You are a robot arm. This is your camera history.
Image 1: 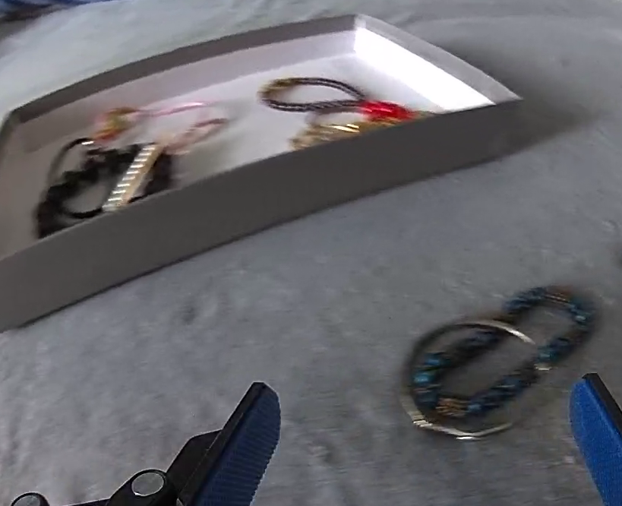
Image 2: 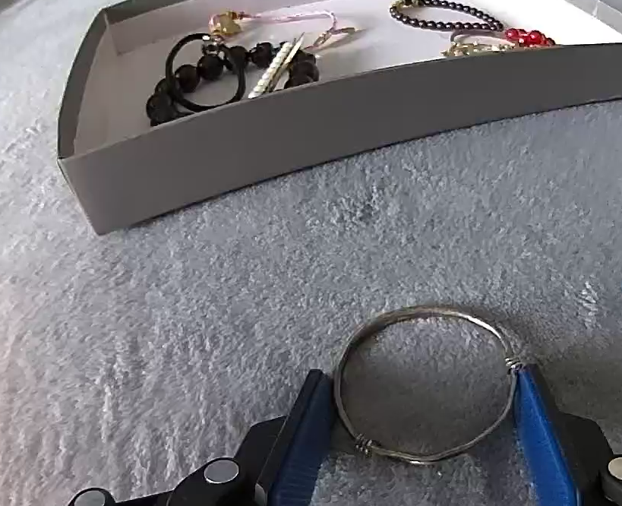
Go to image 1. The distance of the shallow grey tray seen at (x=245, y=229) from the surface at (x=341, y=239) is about 0.043 meters.
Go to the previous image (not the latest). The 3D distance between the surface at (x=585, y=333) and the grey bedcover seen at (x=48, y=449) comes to 0.205 meters.
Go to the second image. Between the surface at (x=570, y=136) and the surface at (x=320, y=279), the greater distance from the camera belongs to the surface at (x=570, y=136).
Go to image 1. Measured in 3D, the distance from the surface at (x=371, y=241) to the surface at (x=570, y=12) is 0.600 meters.
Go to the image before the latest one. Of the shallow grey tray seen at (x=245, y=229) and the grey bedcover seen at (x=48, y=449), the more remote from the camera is the shallow grey tray.
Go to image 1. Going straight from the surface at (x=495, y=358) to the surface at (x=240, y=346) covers 0.091 meters.
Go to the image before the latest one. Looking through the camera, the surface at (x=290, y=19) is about 0.488 meters away.
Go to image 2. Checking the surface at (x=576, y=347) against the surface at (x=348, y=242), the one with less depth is the surface at (x=576, y=347).
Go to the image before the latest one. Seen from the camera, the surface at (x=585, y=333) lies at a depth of 0.153 meters.
